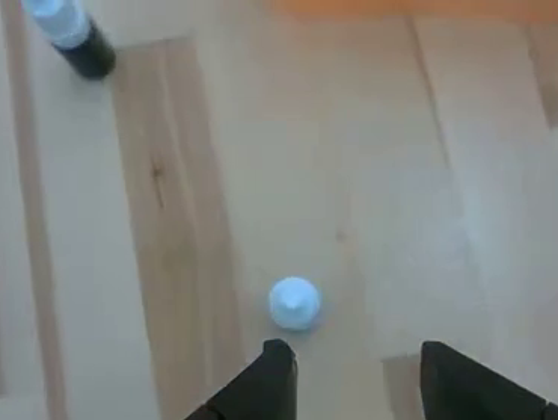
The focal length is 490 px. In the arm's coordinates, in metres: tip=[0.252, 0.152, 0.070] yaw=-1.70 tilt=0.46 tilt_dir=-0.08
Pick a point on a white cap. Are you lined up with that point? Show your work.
White cap: at (67, 24)
Spot straight below the gripper: (344, 343)
Offset right in the picture: about -0.101 m
Offset up in the picture: about 0.114 m
Picture right, in the arm's axes = (cos(yaw), sin(yaw)) = (cos(-1.70), sin(-1.70)) = (-0.129, -0.992)
Picture up, in the arm's axes = (-sin(yaw), cos(yaw)) = (0.992, -0.129)
Move = offset right * picture right + offset up * picture up = -0.101 * (-0.129, -0.992) + 0.114 * (0.992, -0.129) = (0.126, 0.085) m
Target = tip + move = (0.252, 0.152) + (0.126, 0.085) = (0.378, 0.237) m
Distance to move = sqrt(0.126^2 + 0.085^2) = 0.152 m
Lined up (within 0.02 m)? 0.152 >= 0.02, so no
